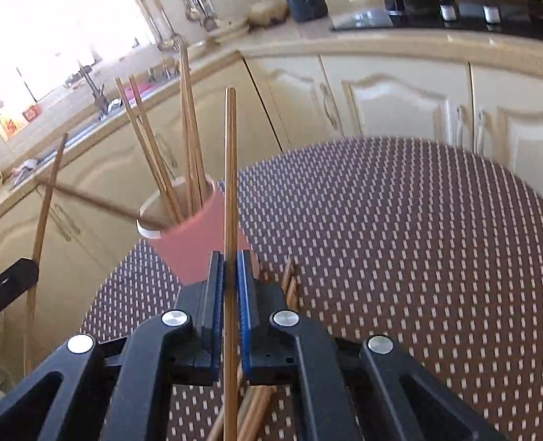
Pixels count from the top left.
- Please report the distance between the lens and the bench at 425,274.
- 24.2cm
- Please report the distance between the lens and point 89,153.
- 82.7cm
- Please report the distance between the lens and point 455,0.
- 40.4cm
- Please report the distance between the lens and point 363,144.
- 41.4cm
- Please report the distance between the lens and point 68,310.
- 100.4cm
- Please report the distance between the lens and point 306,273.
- 29.3cm
